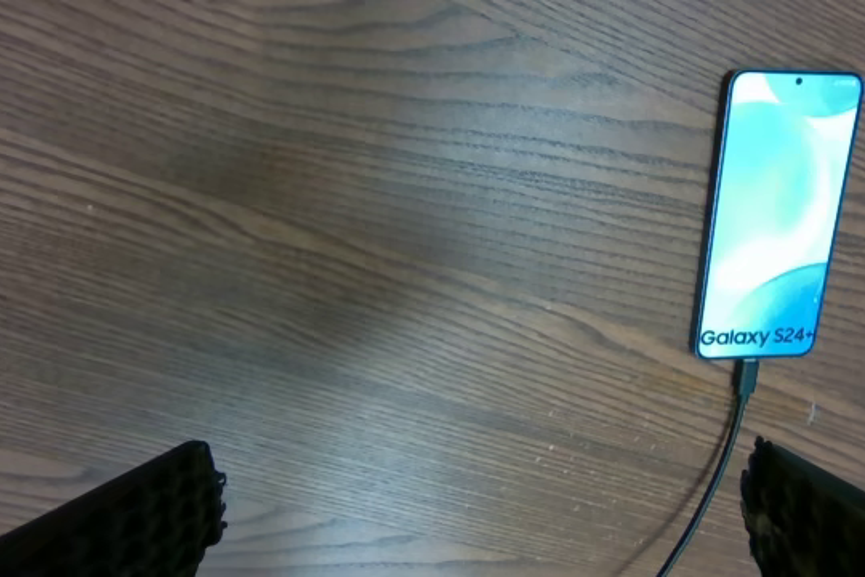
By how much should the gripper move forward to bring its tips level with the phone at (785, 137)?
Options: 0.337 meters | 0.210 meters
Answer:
0.210 meters
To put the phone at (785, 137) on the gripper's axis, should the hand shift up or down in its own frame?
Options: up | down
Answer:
up
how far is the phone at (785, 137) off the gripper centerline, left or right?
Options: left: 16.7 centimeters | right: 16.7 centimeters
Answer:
right: 16.7 centimeters
